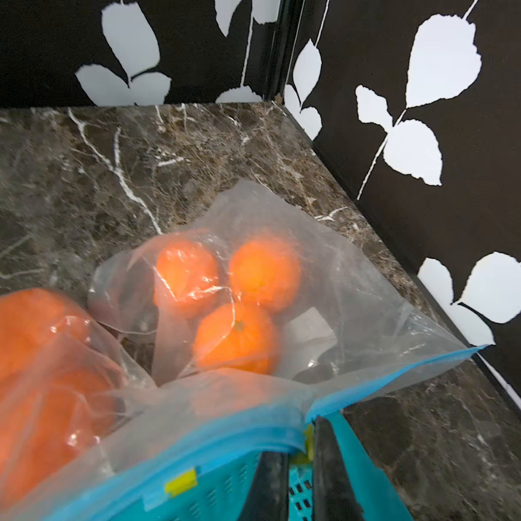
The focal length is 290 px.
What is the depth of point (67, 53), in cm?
42.2
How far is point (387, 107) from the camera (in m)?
0.431
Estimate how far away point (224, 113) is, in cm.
51.7
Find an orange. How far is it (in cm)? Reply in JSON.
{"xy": [235, 341], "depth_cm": 23.5}
